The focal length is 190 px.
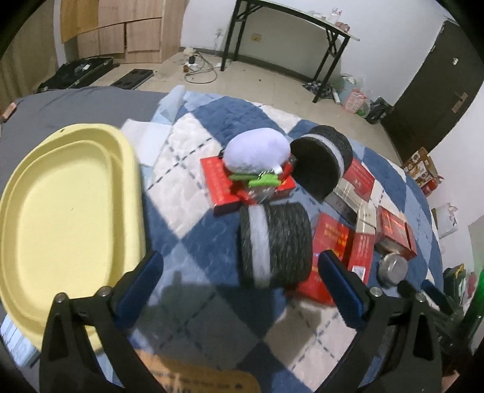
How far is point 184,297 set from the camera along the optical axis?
15.2cm

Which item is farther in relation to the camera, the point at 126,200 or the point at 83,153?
the point at 83,153

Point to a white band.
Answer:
[260,245]

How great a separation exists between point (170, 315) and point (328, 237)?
174mm

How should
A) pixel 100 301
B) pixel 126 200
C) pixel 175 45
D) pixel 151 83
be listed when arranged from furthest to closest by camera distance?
pixel 175 45
pixel 151 83
pixel 126 200
pixel 100 301

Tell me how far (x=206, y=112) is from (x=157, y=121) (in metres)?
0.070

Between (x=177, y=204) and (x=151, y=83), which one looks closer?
(x=177, y=204)

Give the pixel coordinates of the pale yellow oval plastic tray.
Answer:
(69, 217)

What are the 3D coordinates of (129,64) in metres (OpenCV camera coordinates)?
(-1.023, -1.260, 1.137)

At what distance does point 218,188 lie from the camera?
0.577ft

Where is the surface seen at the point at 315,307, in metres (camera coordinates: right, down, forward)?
(0.080, 0.114, 0.167)

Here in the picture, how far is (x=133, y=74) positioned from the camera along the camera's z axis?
97.7 centimetres

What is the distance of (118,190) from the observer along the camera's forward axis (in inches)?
6.17

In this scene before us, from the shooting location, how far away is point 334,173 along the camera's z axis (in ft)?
0.589

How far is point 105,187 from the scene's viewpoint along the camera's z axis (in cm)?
17.4

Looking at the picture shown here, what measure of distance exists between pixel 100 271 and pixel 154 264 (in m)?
0.113

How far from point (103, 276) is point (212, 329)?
11.9 centimetres

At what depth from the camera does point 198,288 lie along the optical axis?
15.8 cm

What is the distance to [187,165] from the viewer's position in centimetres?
20.6
